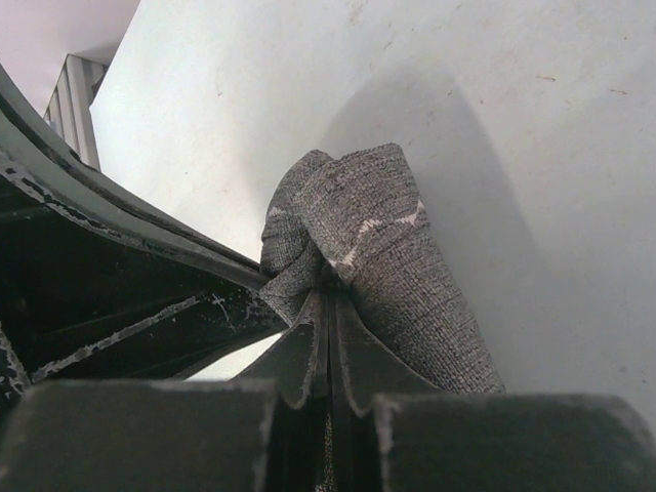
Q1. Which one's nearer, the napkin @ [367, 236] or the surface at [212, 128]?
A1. the napkin @ [367, 236]

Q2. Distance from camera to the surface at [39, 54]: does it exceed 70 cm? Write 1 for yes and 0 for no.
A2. 0

